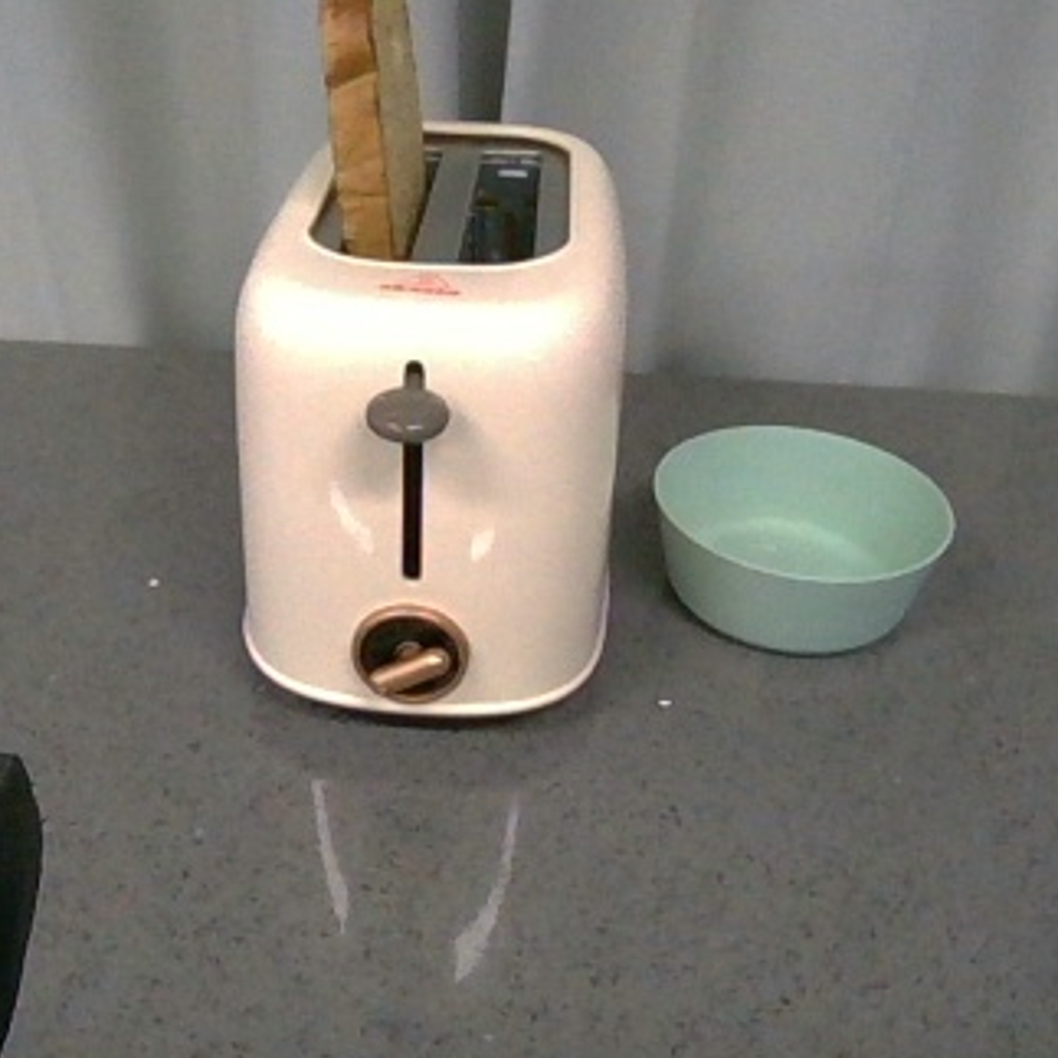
[request] Grasp planning: width of the toaster near [427, 401]? Answer in a sentence.
[reply] From the image, the width of the toaster near [427, 401] is estimated at 122 mm.
